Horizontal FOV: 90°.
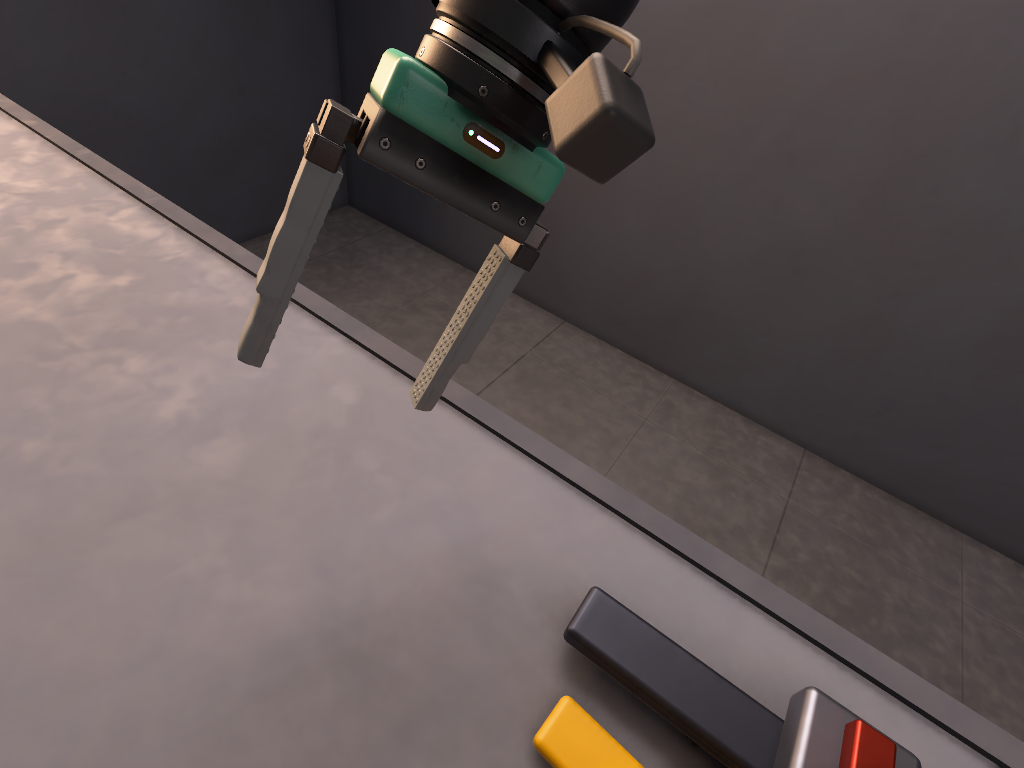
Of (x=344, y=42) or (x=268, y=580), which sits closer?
(x=268, y=580)

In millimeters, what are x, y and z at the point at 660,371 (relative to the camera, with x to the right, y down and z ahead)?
(516, -43, 1773)

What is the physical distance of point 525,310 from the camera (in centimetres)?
191.2

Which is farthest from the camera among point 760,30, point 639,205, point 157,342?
point 639,205

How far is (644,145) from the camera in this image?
0.15 meters

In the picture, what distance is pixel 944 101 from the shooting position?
104.1 cm

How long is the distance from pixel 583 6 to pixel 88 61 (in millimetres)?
1752

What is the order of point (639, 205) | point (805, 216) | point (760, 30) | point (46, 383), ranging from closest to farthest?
point (46, 383) → point (760, 30) → point (805, 216) → point (639, 205)

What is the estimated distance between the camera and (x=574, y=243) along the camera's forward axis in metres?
1.71

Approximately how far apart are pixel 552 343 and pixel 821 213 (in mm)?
866

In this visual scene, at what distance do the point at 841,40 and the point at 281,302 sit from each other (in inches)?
53.61

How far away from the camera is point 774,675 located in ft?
0.99

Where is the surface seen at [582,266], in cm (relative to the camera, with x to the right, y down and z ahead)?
(24.0, -40.0, 173.9)

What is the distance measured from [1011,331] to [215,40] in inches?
88.98

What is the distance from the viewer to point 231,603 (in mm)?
285

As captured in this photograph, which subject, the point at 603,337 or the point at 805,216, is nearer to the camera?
the point at 805,216

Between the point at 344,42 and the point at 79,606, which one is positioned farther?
the point at 344,42

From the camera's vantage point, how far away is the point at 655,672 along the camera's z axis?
271 mm

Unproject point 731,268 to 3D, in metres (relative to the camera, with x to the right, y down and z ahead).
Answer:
(0.626, -0.329, 1.456)

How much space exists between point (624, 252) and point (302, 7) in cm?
134.5

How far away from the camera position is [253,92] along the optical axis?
1.70 m

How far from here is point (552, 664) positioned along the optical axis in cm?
28.8

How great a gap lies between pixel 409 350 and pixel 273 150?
941mm
